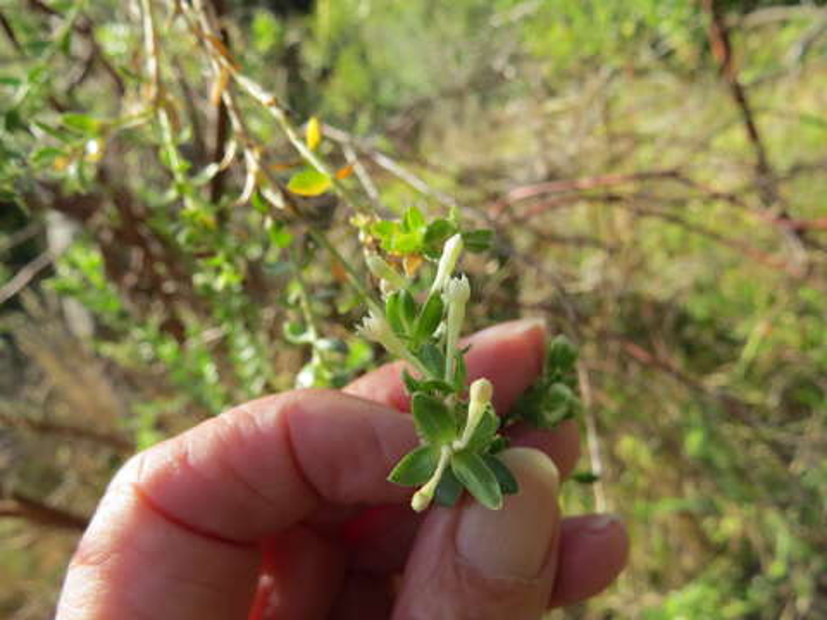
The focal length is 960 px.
Does the gap between the lens and the plant sprig at 447,390 exceed 30cm? no
Quick one: depth of the small white flower at 476,409? Give it in centimeters. Use a full sentence. The depth of the small white flower at 476,409 is 13.7cm.
Find out if the green leaf at 478,479 is farther than 20cm from the camera no
How far is the surface at 429,415 from where the picture was taken? Give it in centimeters. Use a full sentence. The distance between the lens and the surface at 429,415 is 14.0cm.
camera to the surface at 424,328 distance pls
Give it in centimeters. Use a full sentence. The surface at 424,328 has a depth from the camera of 14.5cm.
depth from camera for the surface at 443,422
Give it in centimeters. Use a full sentence. The surface at 443,422 sits 14.1cm from the camera.
